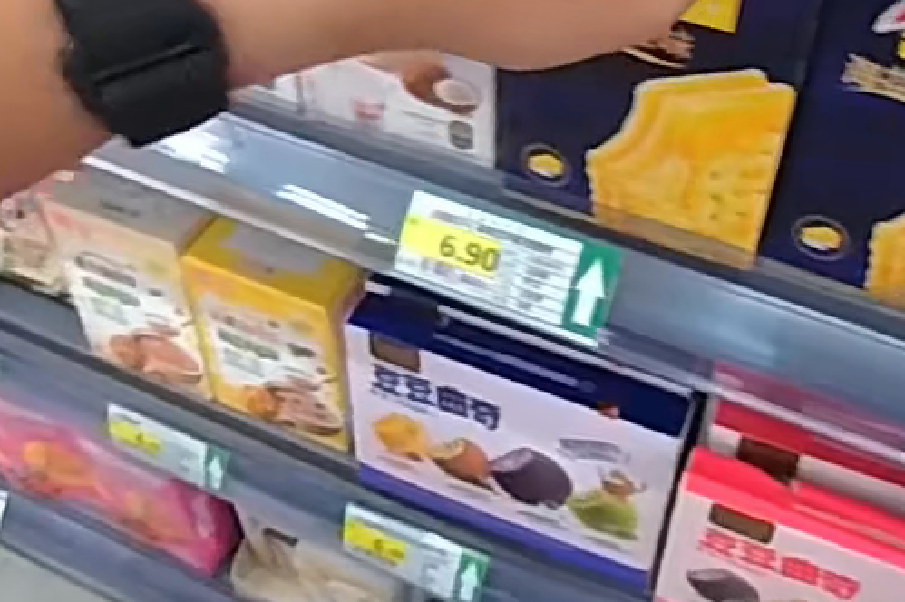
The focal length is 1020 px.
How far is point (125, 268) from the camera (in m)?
0.62
